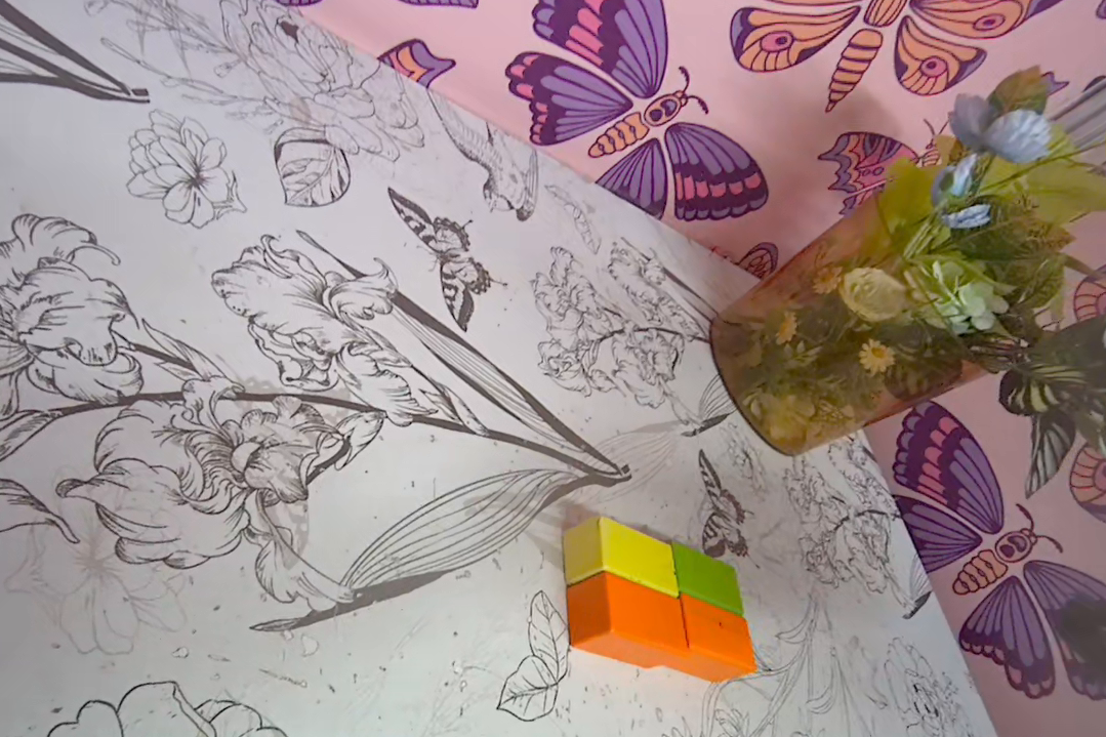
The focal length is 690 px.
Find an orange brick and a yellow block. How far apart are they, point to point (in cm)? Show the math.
Orange brick: at (626, 623), depth ≈ 34.7 cm
Yellow block: at (599, 546), depth ≈ 36.4 cm
Offset across the image ≈ 3.5 cm
Depth offset = 36.4 - 34.7 = 1.7 cm
Straight-line distance = √(offset across the image² + depth offset²) = √(3.5² + 1.7²) = 3.9 cm
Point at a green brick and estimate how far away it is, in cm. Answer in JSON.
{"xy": [708, 581], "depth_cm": 41.0}
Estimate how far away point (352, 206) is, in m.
0.402
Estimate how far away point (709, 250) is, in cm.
74.1
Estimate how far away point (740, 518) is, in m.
0.529
